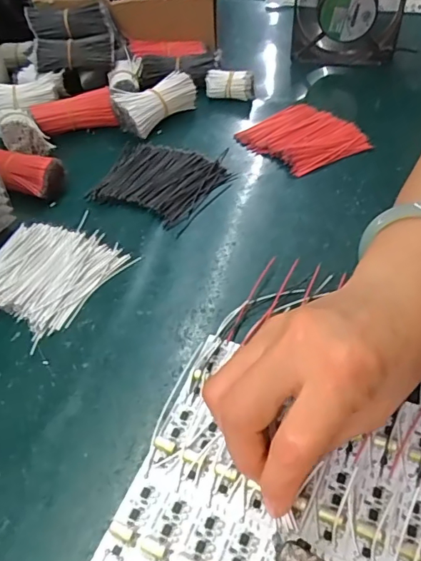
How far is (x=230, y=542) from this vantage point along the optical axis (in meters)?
0.238

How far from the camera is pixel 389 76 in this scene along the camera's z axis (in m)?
0.588

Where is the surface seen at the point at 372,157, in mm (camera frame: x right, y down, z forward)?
(150, -115, 453)

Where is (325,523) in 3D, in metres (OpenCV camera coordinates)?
(0.055, 0.117, 0.241)

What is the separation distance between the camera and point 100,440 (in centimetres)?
27.4

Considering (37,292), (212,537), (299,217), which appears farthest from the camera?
(299,217)

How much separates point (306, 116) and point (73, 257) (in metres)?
0.281

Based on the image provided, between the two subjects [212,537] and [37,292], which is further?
[37,292]

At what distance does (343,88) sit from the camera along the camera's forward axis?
60.1 cm

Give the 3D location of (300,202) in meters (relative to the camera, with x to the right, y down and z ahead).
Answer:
(0.077, -0.067, 0.418)

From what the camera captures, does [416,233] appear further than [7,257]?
No

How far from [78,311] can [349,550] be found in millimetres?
214

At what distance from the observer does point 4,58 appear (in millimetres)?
582

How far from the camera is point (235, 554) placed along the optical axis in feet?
0.770

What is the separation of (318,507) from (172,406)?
0.094 metres

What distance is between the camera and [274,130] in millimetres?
481

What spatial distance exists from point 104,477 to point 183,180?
25.6 centimetres

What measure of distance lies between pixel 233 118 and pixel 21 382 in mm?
351

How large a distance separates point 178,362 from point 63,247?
0.137 m

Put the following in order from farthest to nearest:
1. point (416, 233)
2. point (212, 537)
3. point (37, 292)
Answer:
point (37, 292)
point (416, 233)
point (212, 537)

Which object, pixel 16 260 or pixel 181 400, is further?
pixel 16 260

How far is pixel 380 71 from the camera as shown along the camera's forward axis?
0.582 metres

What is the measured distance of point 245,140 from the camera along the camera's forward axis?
477 millimetres
